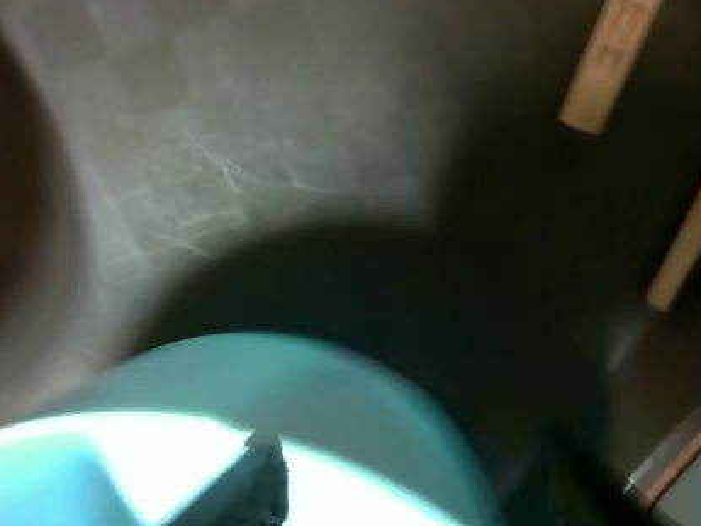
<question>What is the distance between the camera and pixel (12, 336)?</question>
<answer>Pixel (12, 336) sits about 13.2 centimeters away.</answer>
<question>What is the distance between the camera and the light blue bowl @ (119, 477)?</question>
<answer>The light blue bowl @ (119, 477) sits about 13.6 centimeters away.</answer>
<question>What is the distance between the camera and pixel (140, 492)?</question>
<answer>Pixel (140, 492) sits about 13.8 centimeters away.</answer>
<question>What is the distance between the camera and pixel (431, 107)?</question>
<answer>Pixel (431, 107) sits about 10.0 centimeters away.</answer>
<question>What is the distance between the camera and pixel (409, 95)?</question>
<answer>Pixel (409, 95) sits about 10.0 centimeters away.</answer>
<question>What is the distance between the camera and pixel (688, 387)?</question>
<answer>Pixel (688, 387) sits about 10.8 centimeters away.</answer>
